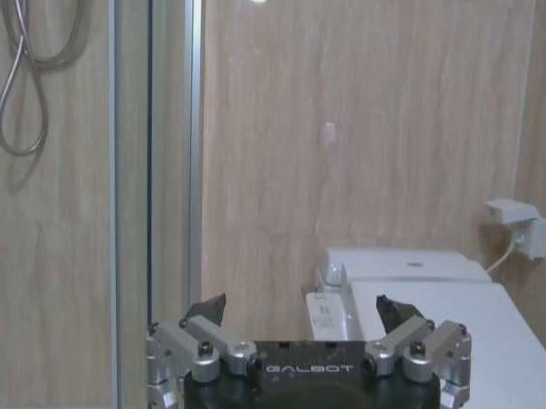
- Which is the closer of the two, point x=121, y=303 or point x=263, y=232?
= point x=121, y=303
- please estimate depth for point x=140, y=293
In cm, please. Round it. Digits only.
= 61
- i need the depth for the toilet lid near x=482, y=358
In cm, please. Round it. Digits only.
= 58
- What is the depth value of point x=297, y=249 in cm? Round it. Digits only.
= 101
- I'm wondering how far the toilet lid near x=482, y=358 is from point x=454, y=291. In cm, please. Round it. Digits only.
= 15
